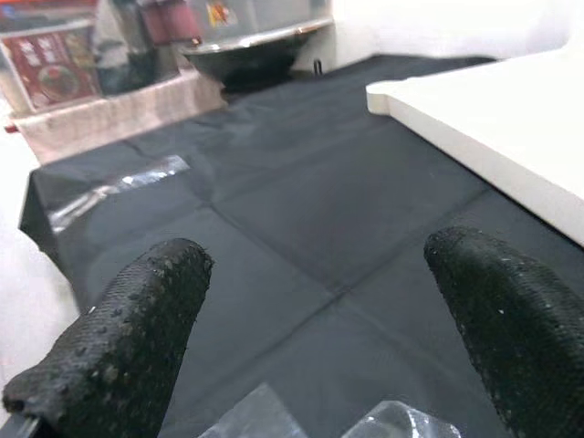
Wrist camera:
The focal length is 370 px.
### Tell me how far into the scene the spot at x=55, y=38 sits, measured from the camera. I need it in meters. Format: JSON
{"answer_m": 0.970}

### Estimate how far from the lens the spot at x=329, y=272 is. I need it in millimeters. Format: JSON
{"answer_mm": 283}

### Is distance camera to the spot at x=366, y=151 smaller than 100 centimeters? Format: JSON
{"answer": true}

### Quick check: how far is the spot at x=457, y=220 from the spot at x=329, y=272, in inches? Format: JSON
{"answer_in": 4.9}

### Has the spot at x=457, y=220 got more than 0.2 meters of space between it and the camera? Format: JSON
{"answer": true}

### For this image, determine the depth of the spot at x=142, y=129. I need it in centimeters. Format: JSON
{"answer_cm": 113.0}

